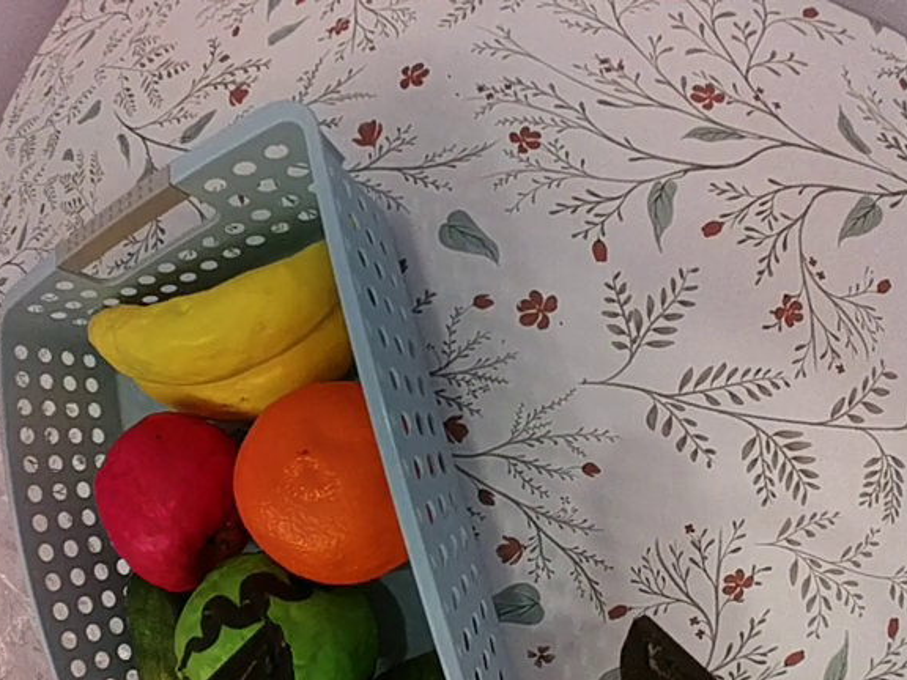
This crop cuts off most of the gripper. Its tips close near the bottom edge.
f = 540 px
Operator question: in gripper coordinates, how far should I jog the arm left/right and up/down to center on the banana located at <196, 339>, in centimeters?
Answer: left 9.3 and up 2.2
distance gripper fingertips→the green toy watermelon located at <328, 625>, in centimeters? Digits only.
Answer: 9.9
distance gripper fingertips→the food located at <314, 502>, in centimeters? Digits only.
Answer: 8.2
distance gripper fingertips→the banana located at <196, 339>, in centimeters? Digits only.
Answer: 14.4
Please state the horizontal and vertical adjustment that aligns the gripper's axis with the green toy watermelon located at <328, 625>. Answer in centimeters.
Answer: left 4.4 and down 6.7
